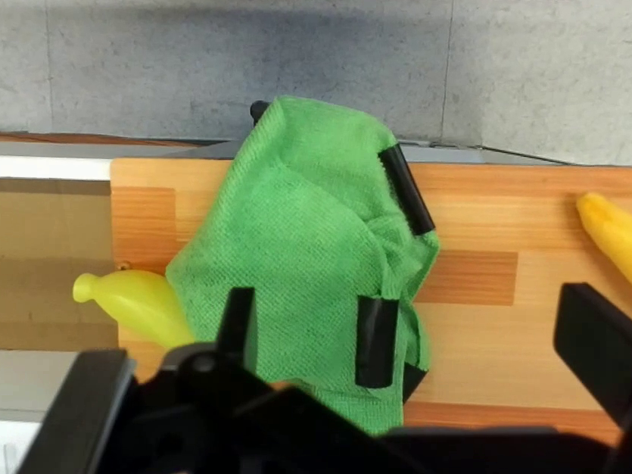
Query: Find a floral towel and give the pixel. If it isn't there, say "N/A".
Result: N/A
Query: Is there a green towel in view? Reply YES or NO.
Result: YES
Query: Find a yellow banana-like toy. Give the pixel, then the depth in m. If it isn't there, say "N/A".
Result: (141, 305), 0.299 m
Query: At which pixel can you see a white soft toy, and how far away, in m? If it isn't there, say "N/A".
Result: N/A
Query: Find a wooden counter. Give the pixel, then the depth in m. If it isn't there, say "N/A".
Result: (482, 335), 0.304 m
